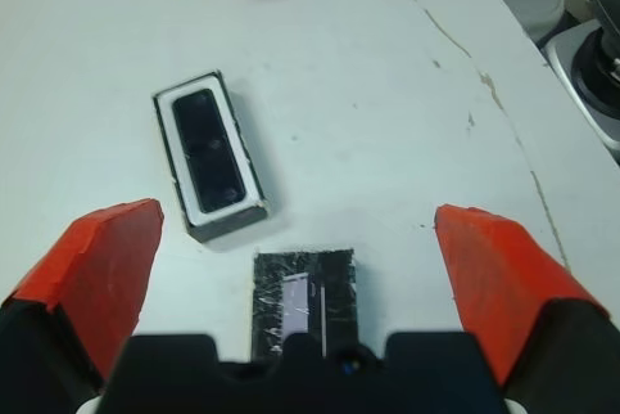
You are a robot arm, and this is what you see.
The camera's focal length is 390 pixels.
Q1. will need to grip the box, how wide is it
A1. About 0.048 metres

Q2. How big is the box along its longest side?
A2. About 0.106 metres

Q3. The lid at (306, 304) from the box at (250, 198), distance?
A3. About 0.073 metres

Q4. I'd like the distance from the camera to the box.
A4. About 0.235 metres

